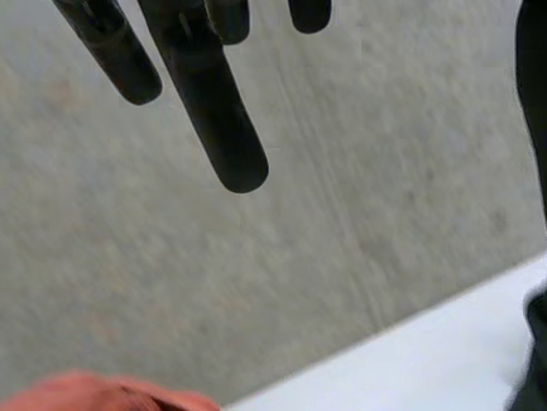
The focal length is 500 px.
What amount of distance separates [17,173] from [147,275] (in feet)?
0.57

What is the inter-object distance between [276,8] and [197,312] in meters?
0.38

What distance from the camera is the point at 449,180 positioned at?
2.121 ft

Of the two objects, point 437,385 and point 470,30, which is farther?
point 470,30

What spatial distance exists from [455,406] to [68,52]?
53.5cm

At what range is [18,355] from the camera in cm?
56.6

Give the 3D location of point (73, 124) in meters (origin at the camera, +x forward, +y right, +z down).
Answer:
(0.566, -0.217, -0.089)

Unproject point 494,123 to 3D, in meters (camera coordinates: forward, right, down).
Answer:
(0.657, 0.304, -0.113)

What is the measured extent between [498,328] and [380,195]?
21.3 centimetres

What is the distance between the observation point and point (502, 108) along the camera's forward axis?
658 mm

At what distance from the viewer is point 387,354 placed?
0.57m

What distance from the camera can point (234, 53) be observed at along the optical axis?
0.59m

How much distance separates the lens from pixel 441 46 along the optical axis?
25.26 inches

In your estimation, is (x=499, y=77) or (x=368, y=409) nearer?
(x=368, y=409)

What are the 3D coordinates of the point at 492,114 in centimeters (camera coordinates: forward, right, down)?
(65.5, 30.0, -12.5)

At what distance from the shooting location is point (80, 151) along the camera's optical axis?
0.57 metres

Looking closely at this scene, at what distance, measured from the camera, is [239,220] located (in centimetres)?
60.1

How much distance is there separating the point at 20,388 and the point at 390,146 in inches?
20.30

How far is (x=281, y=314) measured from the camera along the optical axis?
613 millimetres

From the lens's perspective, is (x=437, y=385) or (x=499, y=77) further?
(x=499, y=77)

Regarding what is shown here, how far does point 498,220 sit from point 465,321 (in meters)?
0.17
